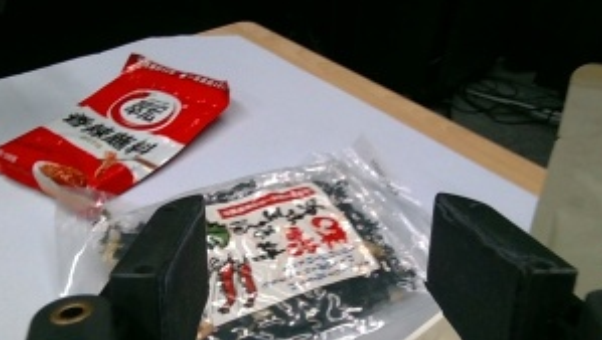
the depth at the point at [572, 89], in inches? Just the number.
8.6
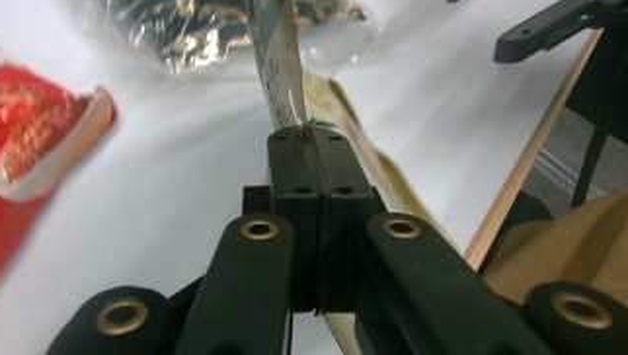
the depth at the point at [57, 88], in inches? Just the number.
7.6
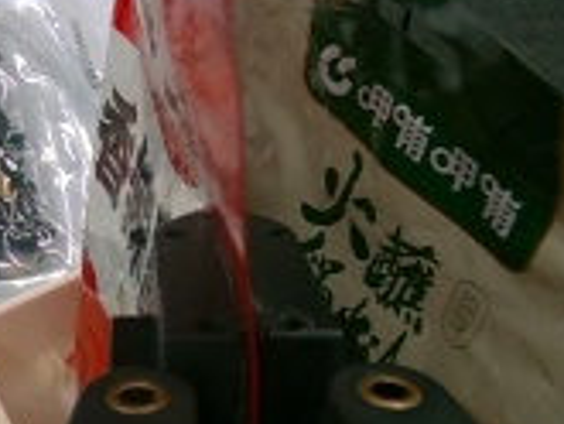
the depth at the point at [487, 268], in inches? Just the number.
6.1
